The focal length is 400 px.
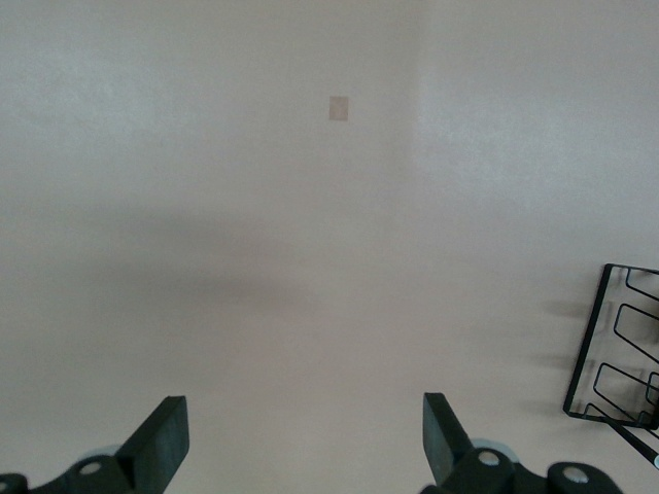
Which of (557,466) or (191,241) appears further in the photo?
(191,241)

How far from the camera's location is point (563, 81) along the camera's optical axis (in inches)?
19.45

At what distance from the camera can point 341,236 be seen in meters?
0.538

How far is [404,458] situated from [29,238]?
625 mm

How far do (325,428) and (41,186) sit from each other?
0.523 m

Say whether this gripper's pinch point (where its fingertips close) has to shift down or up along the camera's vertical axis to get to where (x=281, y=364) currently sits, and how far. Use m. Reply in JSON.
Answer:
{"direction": "down", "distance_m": 0.101}

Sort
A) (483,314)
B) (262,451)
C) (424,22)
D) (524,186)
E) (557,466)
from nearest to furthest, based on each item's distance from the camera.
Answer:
(557,466) → (424,22) → (524,186) → (483,314) → (262,451)

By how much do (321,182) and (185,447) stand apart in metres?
0.412

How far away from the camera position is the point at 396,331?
1.842 ft

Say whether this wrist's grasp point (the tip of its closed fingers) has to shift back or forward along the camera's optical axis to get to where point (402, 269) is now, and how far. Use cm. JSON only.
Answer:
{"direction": "forward", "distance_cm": 38.0}

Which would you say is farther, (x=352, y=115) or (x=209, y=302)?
(x=209, y=302)

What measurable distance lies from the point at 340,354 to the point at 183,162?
33.9cm

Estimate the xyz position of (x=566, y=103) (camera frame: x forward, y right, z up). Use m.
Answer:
(0.499, 0.295, 0.187)

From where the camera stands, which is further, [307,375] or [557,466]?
[307,375]

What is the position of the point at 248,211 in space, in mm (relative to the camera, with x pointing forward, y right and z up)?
(534, -112, 54)

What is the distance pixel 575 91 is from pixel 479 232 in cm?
20.9

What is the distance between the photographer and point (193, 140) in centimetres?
51.8

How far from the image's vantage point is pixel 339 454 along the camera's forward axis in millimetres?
600

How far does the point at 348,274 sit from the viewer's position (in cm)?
54.7

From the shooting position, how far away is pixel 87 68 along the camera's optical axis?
50.4cm

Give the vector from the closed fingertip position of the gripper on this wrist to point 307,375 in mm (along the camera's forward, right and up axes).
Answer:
(412, -26, -117)

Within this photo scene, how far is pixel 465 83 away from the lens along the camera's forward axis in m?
0.497

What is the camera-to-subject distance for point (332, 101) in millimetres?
505

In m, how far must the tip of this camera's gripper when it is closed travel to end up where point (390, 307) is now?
0.401

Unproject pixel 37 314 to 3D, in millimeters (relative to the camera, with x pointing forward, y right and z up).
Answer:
(568, -424, -90)

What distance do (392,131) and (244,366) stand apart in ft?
1.268

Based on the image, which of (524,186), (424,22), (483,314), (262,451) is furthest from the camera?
(262,451)
